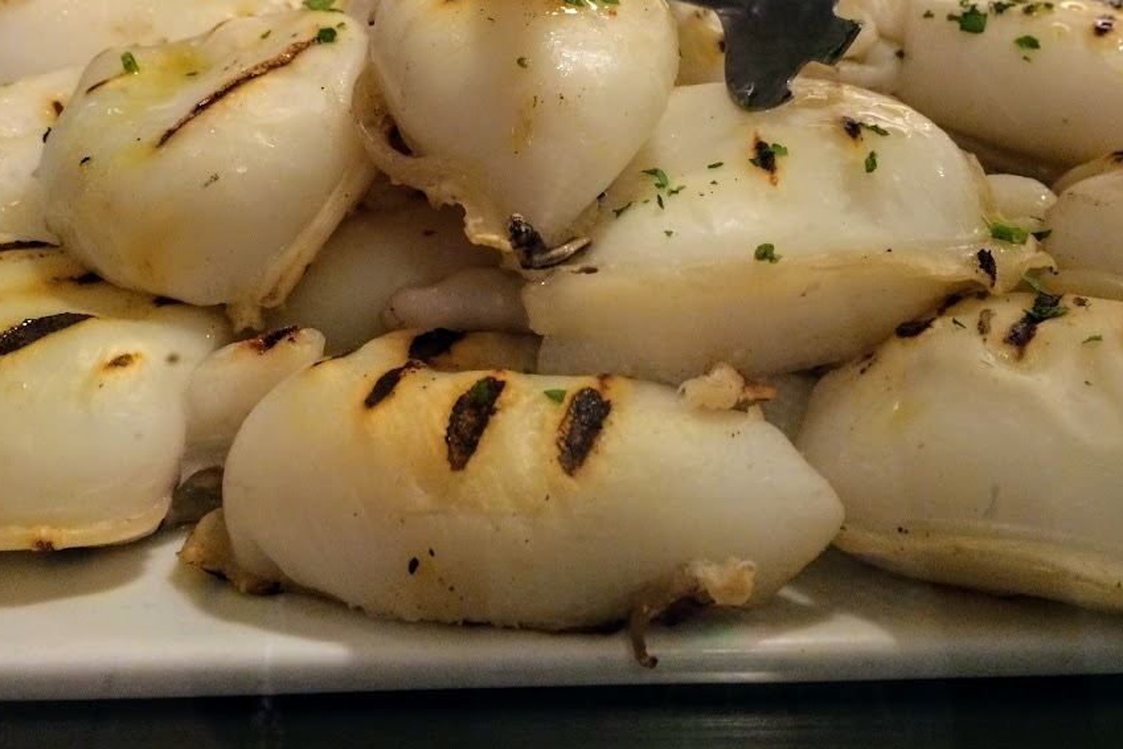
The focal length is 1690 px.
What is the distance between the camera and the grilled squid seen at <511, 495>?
26.3 centimeters

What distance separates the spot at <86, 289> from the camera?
31.0 centimeters

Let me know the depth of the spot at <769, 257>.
28.5 centimeters

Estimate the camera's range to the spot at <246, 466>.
27.8 centimeters

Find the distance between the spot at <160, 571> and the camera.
28.3 centimeters

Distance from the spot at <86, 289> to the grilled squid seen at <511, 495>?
9.6 centimeters

